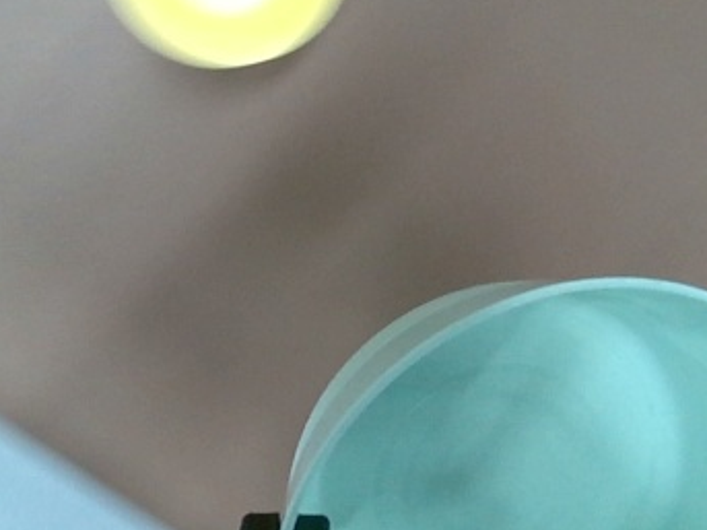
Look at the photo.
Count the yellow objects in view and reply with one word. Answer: One
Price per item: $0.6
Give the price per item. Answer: $0.6
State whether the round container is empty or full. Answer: It looks empty in the part that can be seen.
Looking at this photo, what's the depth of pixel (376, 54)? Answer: It's 359 mm away.
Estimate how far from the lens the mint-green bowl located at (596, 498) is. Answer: Roughly 212 mm.
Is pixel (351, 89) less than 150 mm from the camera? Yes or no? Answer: No
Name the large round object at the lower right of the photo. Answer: a mint-green bowl
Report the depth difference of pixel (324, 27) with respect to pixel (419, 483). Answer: 146 mm behind.
